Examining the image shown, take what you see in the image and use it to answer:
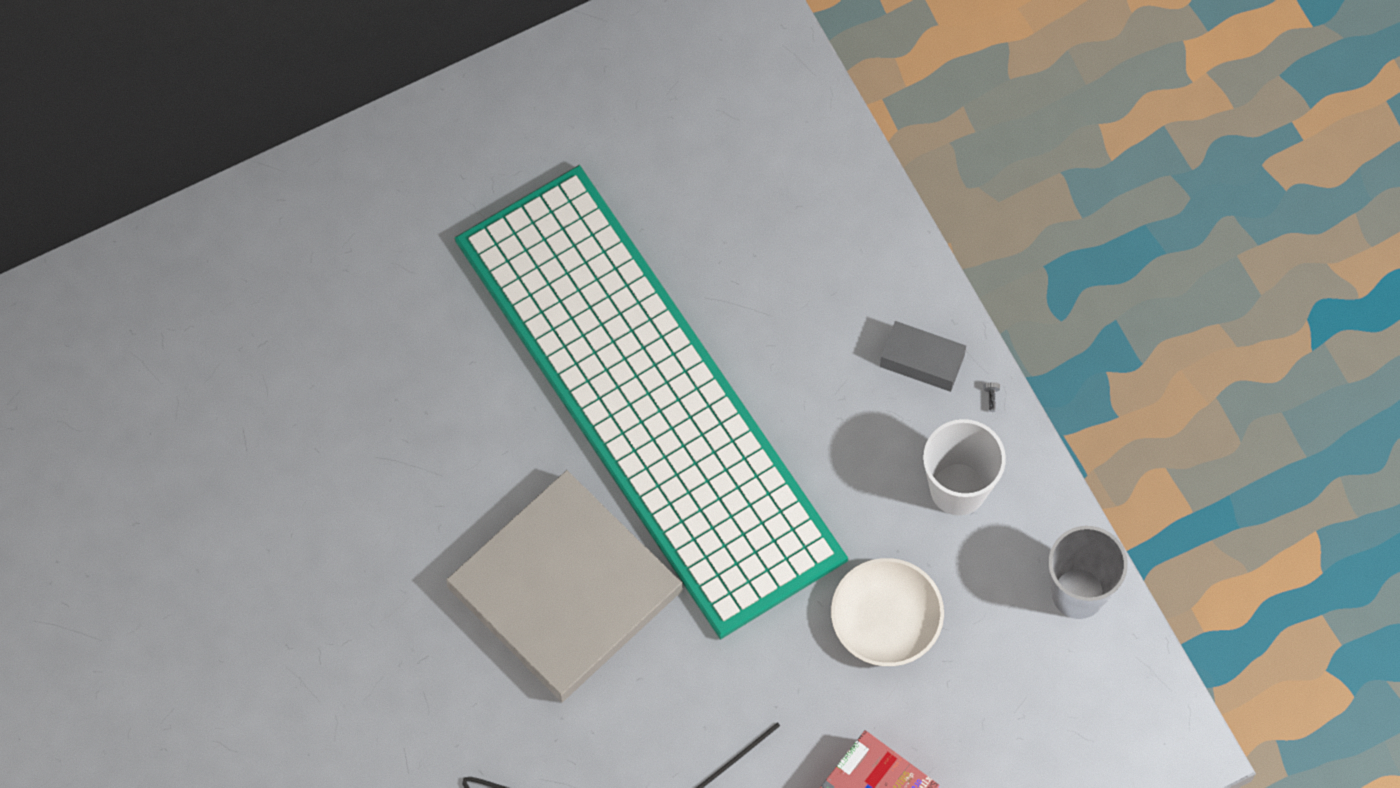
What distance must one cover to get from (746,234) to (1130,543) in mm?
814

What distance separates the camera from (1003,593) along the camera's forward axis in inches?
125.12

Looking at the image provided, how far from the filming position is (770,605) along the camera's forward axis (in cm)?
316.2

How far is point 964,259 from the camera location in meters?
4.038

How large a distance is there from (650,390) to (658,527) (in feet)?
0.408

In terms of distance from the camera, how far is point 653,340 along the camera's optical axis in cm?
324.2

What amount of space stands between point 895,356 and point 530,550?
35.9cm

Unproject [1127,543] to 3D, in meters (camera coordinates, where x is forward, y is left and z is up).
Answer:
(3.927, -0.451, -0.158)

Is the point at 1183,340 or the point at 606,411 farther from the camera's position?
the point at 1183,340

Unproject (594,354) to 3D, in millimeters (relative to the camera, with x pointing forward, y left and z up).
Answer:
(3238, 92, 34)

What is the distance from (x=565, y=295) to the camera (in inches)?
128.10

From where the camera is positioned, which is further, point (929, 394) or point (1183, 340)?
point (1183, 340)

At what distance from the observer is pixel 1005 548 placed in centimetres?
319.2

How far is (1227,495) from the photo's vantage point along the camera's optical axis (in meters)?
3.945

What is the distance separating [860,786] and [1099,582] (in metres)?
0.281

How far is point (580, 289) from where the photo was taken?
3259 mm

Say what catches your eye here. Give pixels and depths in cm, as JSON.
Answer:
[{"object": "bolt", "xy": [992, 390], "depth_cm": 323.1}, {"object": "cup", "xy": [1085, 570], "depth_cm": 318.1}]
